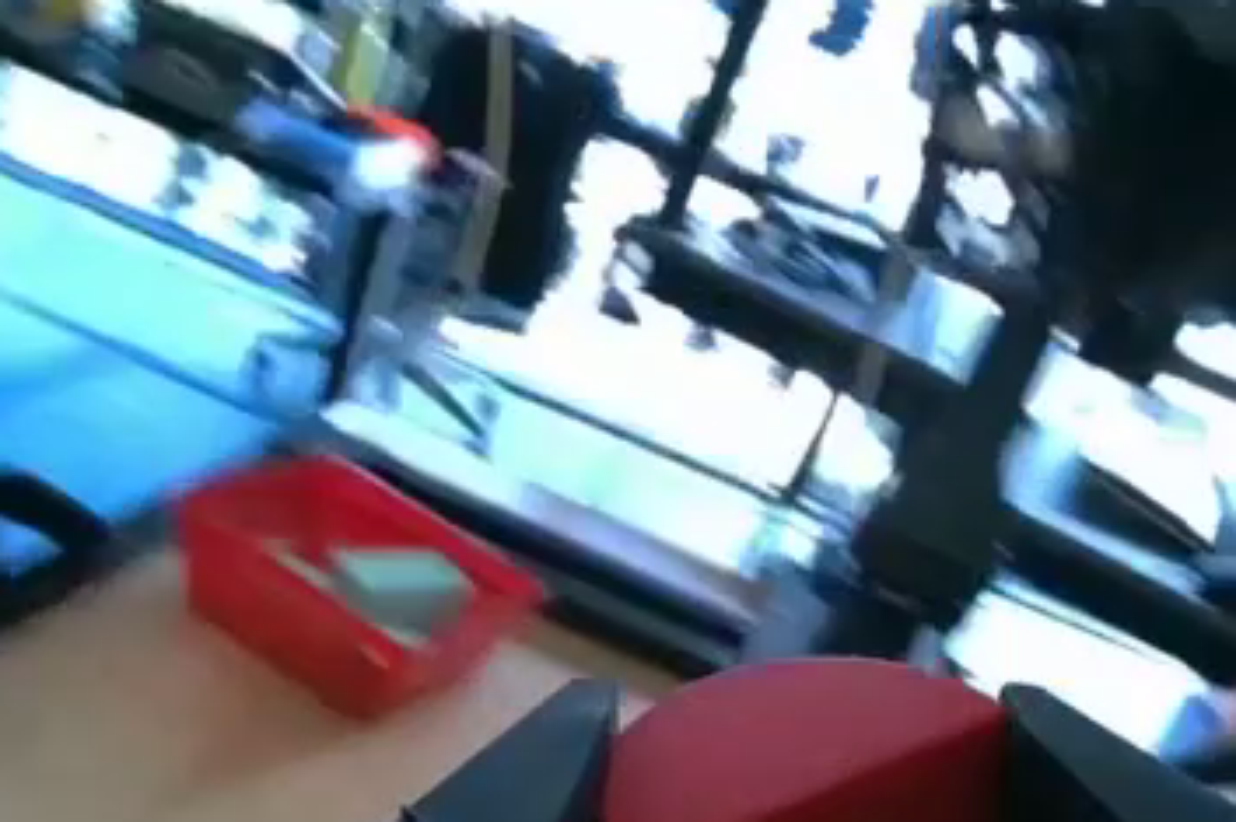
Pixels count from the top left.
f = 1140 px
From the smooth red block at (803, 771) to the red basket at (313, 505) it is 563 mm.
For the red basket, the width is 157 mm.
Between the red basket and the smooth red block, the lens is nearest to the smooth red block.
